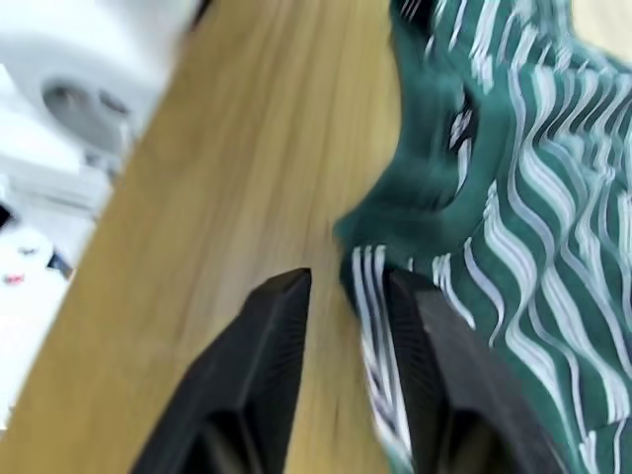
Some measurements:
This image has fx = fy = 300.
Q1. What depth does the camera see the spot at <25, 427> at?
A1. Around 0.081 m.

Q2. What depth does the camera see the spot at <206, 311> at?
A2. Around 0.115 m.

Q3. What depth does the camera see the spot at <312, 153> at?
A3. Around 0.144 m.

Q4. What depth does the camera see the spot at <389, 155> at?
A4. Around 0.155 m.

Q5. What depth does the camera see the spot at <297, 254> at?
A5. Around 0.130 m.

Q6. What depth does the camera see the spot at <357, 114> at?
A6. Around 0.158 m.

